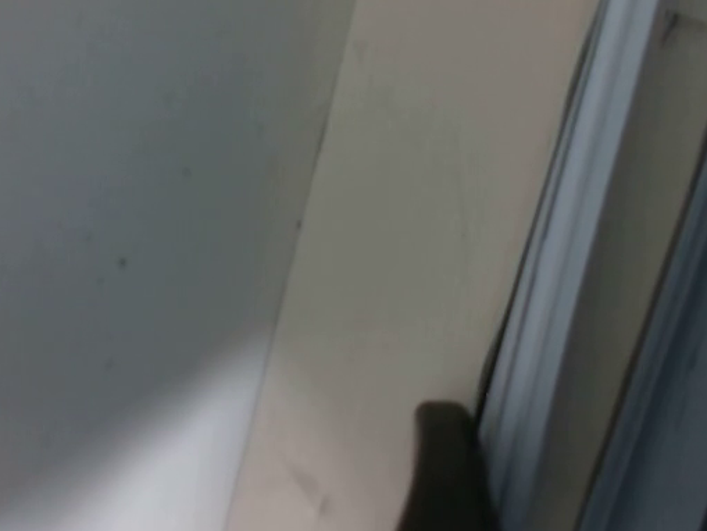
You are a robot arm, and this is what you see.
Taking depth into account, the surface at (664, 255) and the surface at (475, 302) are 2.9 centimeters apart.
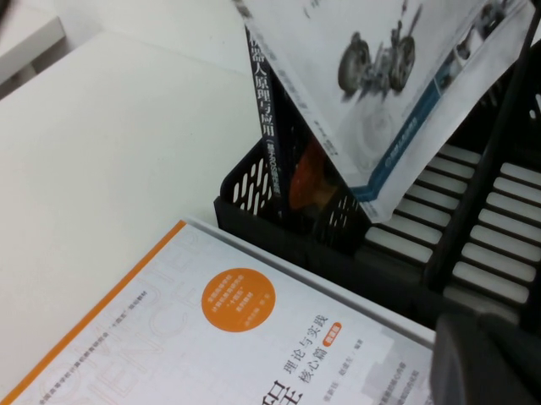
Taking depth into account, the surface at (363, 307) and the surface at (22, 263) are 30.9 centimeters apart.
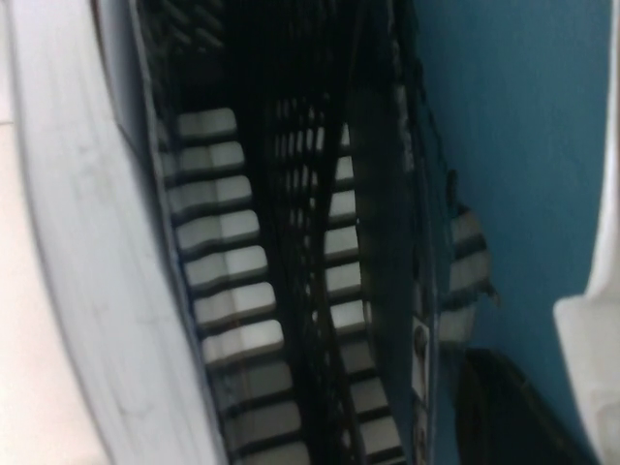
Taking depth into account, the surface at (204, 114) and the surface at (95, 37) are 25.9 centimeters apart.
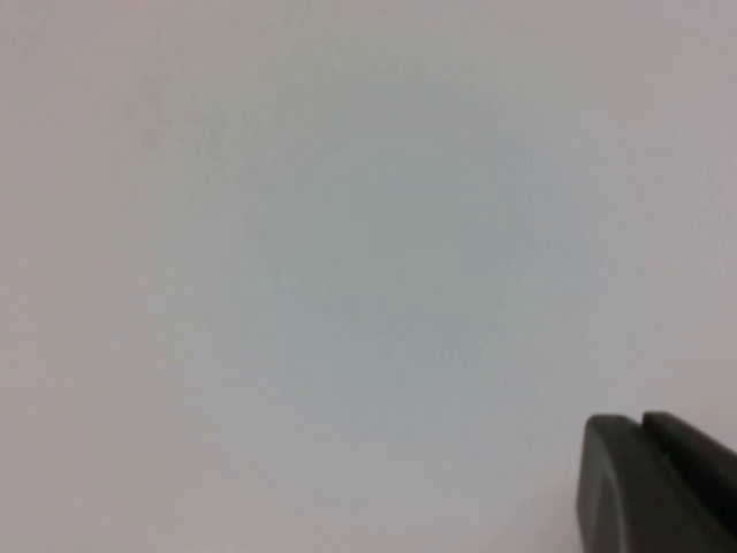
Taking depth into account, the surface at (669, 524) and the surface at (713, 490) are 1.6 centimeters apart.
